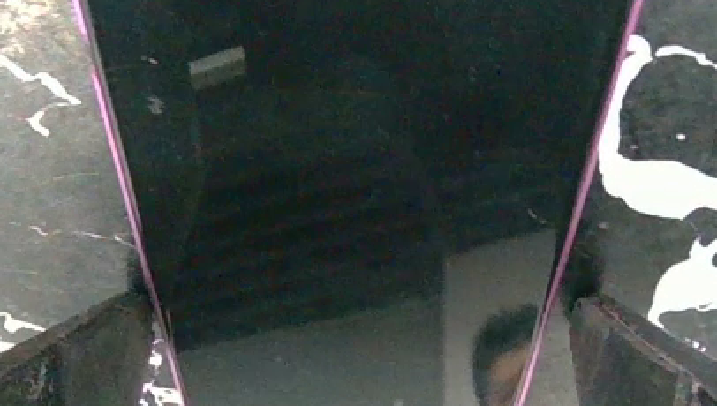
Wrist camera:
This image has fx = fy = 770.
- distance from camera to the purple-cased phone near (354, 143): 4 inches
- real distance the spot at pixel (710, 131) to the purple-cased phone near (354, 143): 2 inches
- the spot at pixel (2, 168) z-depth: 5 inches
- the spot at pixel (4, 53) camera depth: 5 inches
